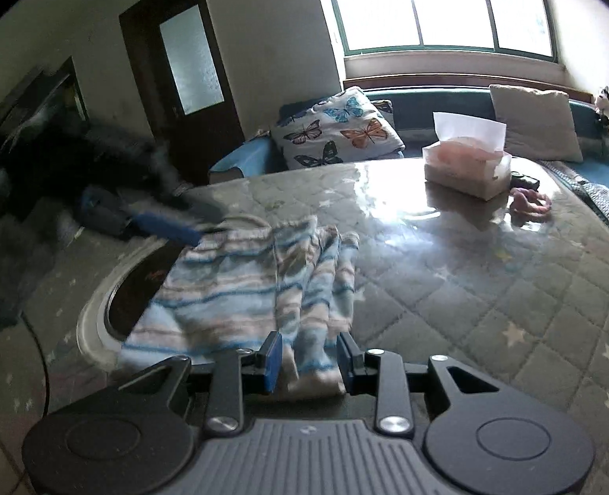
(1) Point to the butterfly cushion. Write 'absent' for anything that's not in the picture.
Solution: (336, 129)
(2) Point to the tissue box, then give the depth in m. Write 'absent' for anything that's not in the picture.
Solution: (466, 168), 0.35m
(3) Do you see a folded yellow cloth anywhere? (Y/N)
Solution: N
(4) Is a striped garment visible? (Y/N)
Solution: Y
